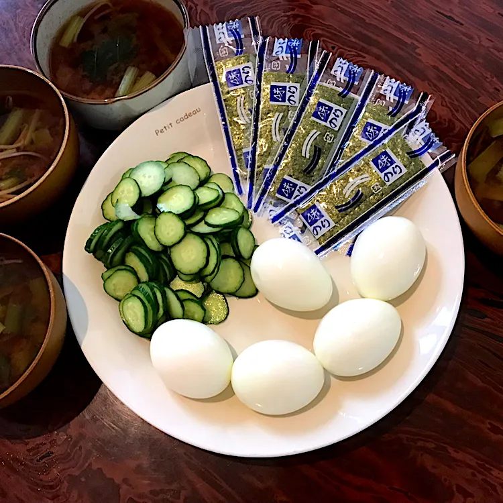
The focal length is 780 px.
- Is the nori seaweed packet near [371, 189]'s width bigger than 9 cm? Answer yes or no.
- no
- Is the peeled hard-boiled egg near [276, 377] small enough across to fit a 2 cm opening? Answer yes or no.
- no
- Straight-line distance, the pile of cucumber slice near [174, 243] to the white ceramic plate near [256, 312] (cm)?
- approx. 6.7 cm
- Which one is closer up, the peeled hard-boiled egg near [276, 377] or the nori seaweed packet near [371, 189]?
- the peeled hard-boiled egg
